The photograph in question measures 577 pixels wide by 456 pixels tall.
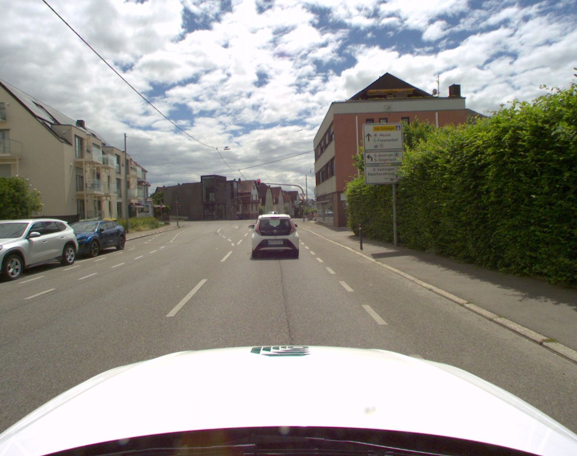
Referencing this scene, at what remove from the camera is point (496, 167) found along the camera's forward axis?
701 centimetres

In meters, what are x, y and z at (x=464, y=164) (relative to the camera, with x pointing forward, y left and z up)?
(8.17, -3.98, 1.45)

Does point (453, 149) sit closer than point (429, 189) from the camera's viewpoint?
Yes

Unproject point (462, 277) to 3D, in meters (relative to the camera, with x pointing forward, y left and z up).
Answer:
(7.54, -3.58, -0.98)

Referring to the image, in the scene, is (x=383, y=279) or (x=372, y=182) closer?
(x=383, y=279)

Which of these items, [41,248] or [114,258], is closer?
[41,248]

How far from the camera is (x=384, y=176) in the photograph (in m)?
13.4

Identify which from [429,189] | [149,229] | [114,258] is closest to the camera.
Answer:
[429,189]

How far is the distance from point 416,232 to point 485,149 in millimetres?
5086

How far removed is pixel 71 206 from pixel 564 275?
105ft

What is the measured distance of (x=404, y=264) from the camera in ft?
31.1

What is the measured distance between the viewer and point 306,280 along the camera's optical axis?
7.91 metres

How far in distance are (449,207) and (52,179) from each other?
29.2 meters

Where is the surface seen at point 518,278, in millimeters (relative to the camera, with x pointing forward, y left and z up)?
(7048, -4404, -940)

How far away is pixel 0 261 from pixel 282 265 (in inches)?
289

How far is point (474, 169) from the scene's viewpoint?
803cm

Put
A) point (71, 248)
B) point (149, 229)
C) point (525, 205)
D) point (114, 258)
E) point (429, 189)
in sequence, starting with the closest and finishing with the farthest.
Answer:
point (525, 205)
point (429, 189)
point (71, 248)
point (114, 258)
point (149, 229)

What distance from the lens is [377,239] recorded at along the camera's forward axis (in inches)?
652

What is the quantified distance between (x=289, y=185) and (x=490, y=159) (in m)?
43.9

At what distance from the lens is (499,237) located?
25.4 ft

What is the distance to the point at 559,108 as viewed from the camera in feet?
20.2

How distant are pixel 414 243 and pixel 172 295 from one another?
873 centimetres

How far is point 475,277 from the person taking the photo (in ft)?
24.3
